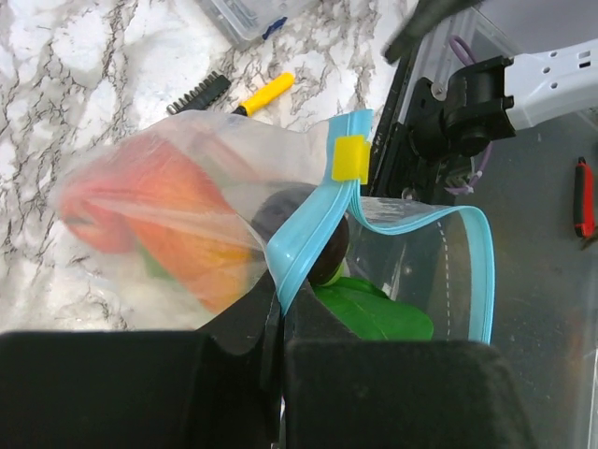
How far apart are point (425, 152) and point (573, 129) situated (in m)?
0.42

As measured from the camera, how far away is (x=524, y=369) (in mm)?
548

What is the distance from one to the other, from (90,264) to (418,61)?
512 mm

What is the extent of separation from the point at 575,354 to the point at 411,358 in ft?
2.46

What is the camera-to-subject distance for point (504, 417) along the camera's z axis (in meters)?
0.03

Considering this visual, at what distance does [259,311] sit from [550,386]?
660mm

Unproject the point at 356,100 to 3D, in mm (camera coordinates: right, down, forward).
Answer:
(73, -171, 486)

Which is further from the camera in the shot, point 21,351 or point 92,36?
point 92,36

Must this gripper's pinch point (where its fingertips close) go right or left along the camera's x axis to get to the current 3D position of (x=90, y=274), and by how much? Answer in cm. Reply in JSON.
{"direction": "left", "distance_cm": 18.5}

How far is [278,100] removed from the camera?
1.434 ft

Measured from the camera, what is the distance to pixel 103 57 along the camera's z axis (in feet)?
1.18

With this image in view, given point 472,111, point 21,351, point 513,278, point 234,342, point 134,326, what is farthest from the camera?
point 513,278

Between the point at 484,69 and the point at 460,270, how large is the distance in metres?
0.27

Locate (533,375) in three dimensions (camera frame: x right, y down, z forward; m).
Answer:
(0.356, 0.224, 0.555)

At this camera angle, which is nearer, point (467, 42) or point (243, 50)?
point (243, 50)

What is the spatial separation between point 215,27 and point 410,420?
1.542 feet

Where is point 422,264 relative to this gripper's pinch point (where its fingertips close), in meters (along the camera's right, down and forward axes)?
(0.170, 0.029, 0.343)

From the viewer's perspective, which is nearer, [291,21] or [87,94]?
[87,94]

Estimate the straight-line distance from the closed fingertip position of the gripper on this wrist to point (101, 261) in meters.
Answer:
0.26

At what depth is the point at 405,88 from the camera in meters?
0.53

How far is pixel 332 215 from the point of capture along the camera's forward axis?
0.11 meters

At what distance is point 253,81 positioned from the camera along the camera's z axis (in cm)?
42.6

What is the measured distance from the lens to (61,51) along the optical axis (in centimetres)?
34.4

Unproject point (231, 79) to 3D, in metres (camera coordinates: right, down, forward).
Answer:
(-0.080, -0.170, 0.415)

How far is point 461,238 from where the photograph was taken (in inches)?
20.84

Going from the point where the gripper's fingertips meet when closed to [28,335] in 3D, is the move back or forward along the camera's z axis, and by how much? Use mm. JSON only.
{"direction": "back", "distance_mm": 115}

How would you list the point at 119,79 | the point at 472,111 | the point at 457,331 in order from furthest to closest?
the point at 457,331 → the point at 472,111 → the point at 119,79
